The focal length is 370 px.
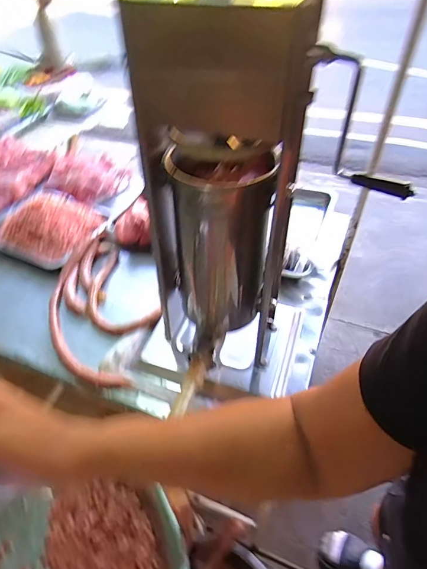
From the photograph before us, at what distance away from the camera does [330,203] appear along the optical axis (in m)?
1.041

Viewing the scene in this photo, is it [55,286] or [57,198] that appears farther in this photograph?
[57,198]

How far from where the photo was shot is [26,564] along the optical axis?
753 mm

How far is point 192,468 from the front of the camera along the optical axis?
326 mm

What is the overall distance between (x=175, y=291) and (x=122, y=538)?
455 mm

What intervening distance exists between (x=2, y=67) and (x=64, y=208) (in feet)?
4.443

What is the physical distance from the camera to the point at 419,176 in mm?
2491

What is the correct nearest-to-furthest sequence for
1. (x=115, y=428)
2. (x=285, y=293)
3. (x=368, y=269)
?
(x=115, y=428), (x=285, y=293), (x=368, y=269)

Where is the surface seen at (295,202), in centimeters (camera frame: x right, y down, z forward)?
(24.5, -24.6, 109.5)

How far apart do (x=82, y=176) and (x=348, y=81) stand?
970mm

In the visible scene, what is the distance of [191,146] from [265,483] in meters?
0.362

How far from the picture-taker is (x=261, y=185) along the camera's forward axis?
0.456 m

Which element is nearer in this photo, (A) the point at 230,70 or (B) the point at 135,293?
(A) the point at 230,70

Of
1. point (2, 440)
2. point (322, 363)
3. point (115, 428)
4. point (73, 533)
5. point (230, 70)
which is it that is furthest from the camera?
point (322, 363)

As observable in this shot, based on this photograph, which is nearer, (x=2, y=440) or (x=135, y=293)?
(x=2, y=440)

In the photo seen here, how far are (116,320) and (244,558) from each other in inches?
27.59

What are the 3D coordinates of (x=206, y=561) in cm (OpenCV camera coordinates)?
(-1.9, 70.2, 97.4)

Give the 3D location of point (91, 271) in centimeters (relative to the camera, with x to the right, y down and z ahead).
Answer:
(-30.3, -3.3, 92.0)

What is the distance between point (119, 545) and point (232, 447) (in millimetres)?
509

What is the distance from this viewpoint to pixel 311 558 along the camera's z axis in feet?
3.533

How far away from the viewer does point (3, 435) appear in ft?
0.832

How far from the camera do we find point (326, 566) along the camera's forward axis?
1.064 meters

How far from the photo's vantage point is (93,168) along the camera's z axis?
47.63 inches
